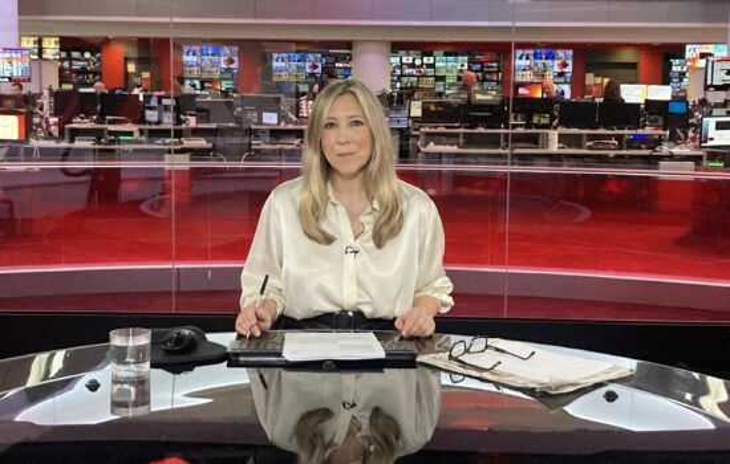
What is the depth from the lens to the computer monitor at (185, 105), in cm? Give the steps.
Opposite edges: (175, 102), (196, 102)
Actual size across the line of sight ≈ 15.3 cm
Size in pixels = 196 − 175 = 21 px
Focal length ≈ 960 px
Depth = focal length × actual size / size in pixels = 960 × 15.3 / 21 = 699.4 cm
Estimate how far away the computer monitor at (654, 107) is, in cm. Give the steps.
Opposite edges: (643, 107), (667, 107)
Actual size across the line of sight ≈ 24.7 cm
Size in pixels = 667 − 643 = 24 px
Depth = focal length × actual size / size in pixels = 960 × 24.7 / 24 = 988.0 cm
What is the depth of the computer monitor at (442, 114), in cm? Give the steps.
Opposite edges: (421, 111), (463, 114)
Actual size across the line of sight ≈ 39.0 cm
Size in pixels = √((463 − 421)² + (114 − 111)²) = 42 px
Depth = focal length × actual size / size in pixels = 960 × 39.0 / 42 = 891.4 cm
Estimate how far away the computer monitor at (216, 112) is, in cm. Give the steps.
Opposite edges: (196, 107), (235, 109)
Actual size across the line of sight ≈ 31.0 cm
Size in pixels = √((235 − 196)² + (109 − 107)²) = 39 px
Depth = focal length × actual size / size in pixels = 960 × 31.0 / 39 = 763.1 cm
